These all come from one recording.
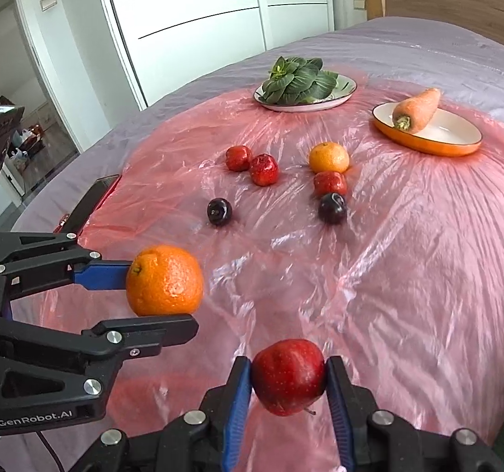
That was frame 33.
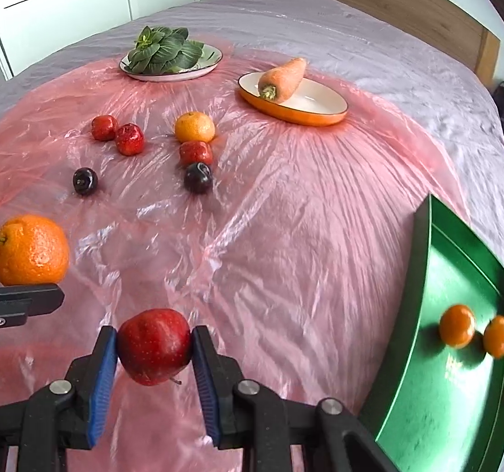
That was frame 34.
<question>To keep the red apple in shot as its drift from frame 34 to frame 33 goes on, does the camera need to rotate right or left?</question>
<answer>Right.</answer>
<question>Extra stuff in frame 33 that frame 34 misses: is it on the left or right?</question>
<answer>Left.</answer>
